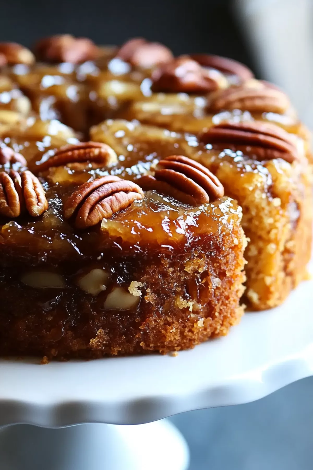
Query: how about the pecan half near (253, 139), is it farther than 630 millimeters from the camera
Write 1 for yes and 0 for no.
Result: 0
Query: how about the spot at pixel (219, 284), is it farther than 130 millimeters from the camera
Write 1 for yes and 0 for no.
Result: 1
Query: how about the spot at pixel (172, 183), is it farther than 550 millimeters from the camera
Write 1 for yes and 0 for no.
Result: 0
Query: how about the spot at pixel (234, 153), is it farther than 350 millimeters from the camera
Write 1 for yes and 0 for no.
Result: 0
